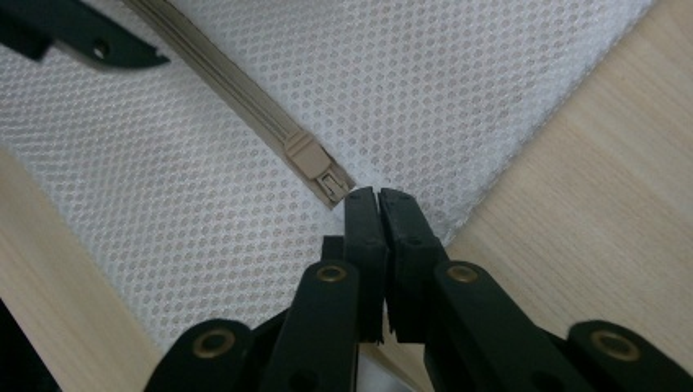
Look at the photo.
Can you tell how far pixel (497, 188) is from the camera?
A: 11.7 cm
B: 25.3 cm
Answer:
A
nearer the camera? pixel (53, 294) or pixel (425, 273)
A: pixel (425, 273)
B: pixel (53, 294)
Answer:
A
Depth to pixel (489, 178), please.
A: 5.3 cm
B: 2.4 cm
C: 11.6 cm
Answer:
C
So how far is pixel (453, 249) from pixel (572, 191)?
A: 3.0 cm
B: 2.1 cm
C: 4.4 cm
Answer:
C
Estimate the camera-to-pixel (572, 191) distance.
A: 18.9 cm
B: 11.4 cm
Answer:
B
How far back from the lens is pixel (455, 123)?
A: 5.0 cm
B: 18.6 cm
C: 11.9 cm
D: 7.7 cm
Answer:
C
